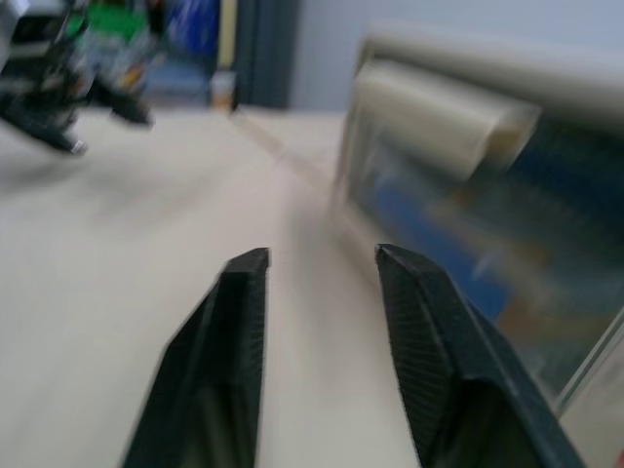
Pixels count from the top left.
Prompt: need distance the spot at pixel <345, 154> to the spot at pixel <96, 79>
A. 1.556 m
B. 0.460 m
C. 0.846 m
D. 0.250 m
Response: D

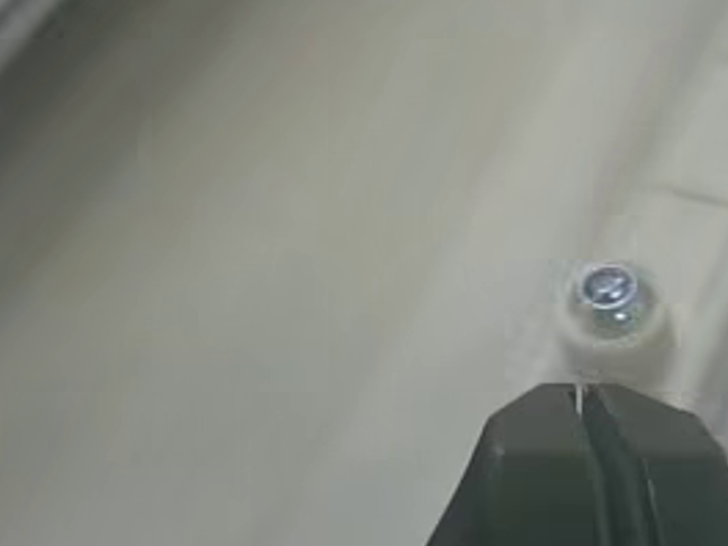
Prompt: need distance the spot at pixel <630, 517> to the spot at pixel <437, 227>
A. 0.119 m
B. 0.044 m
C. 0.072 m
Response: A

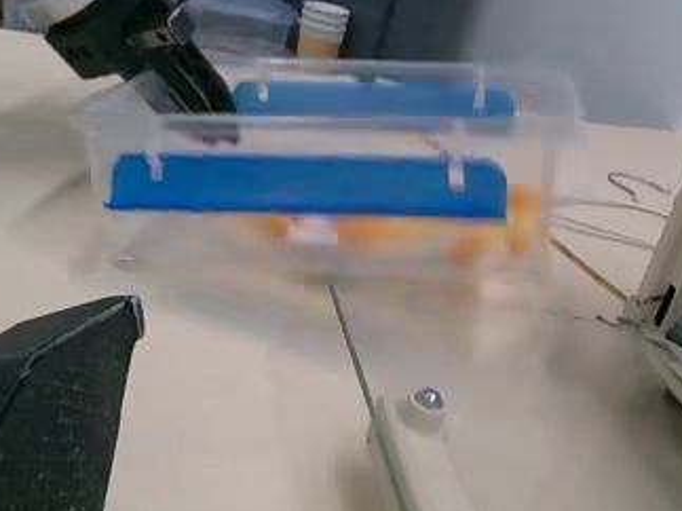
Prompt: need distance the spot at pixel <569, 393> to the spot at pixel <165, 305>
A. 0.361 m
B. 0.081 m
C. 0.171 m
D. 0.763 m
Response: C

